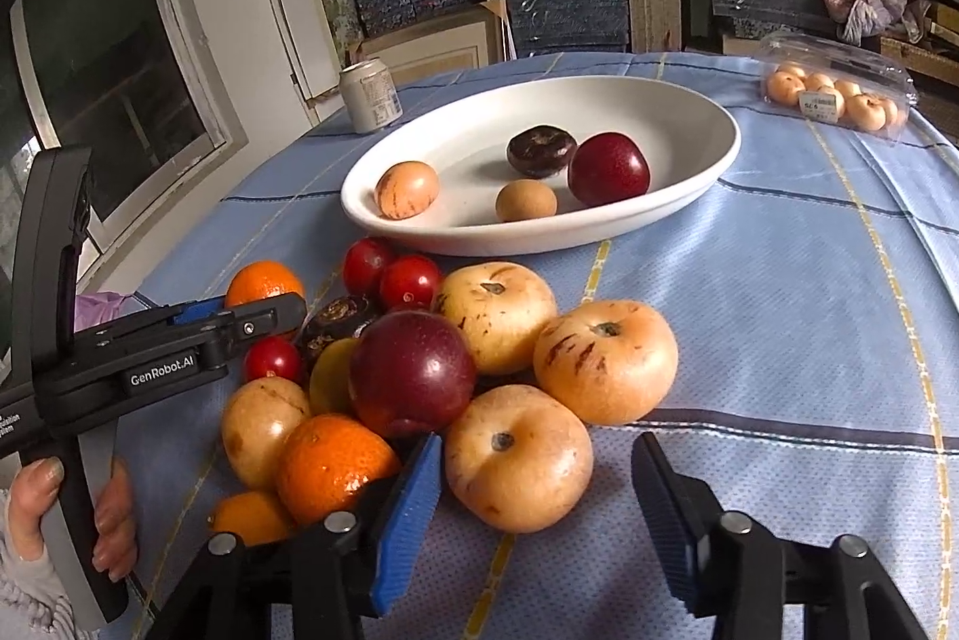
Prompt: To get to the pale yellow fruit at pixel (x=519, y=459) in this view, which way must the plate at pixel (x=679, y=116) slide, left or right?
Response: Left.

Prompt: Is the pale yellow fruit at pixel (x=519, y=459) less than 8cm wide from edge to edge?
Response: Yep.

Prompt: If the robot picked up the plate at pixel (x=679, y=116), which way would it have to carry it in the image to reach the pale yellow fruit at pixel (x=519, y=459), down or up?
Response: Down.

Prompt: Taking the plate at pixel (x=679, y=116) as the fixed target, in which direction, right or left, must the dark plum at pixel (x=411, y=370) travel within the frame?
Response: Right.

